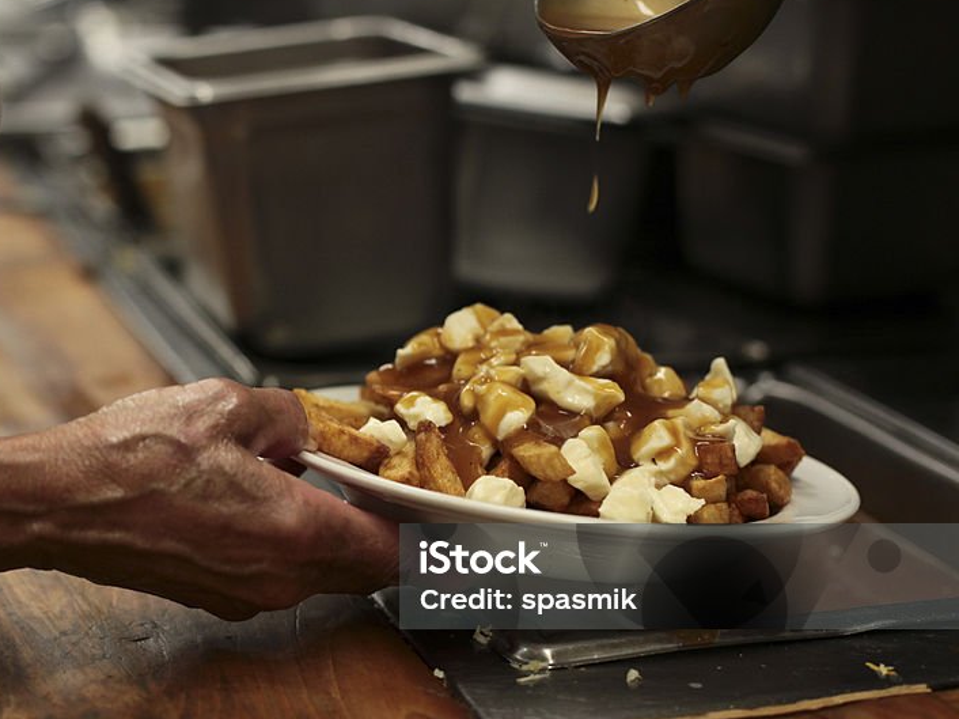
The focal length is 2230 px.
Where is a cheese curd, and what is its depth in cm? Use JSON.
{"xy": [571, 386], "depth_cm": 96.2}
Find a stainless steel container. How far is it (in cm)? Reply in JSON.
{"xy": [313, 177], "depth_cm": 137.1}
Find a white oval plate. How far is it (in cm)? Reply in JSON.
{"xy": [439, 507], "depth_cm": 92.7}
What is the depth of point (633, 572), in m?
0.940
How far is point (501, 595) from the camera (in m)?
0.959
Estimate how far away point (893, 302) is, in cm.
146.3
